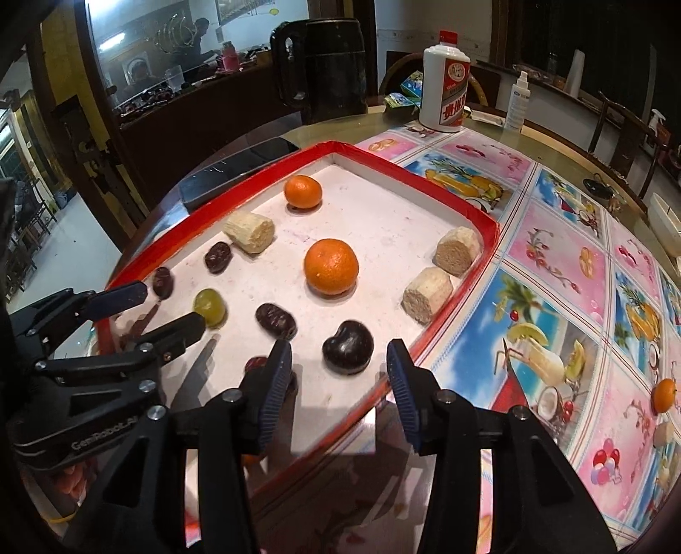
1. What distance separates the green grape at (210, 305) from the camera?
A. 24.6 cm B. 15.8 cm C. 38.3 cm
B
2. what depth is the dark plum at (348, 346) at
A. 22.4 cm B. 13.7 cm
B
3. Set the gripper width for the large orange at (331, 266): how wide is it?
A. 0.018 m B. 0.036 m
B
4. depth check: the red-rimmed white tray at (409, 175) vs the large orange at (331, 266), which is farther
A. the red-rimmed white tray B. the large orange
A
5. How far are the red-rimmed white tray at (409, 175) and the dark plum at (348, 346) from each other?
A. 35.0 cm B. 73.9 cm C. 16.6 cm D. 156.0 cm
C
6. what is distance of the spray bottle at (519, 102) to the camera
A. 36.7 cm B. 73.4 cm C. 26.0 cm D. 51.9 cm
A
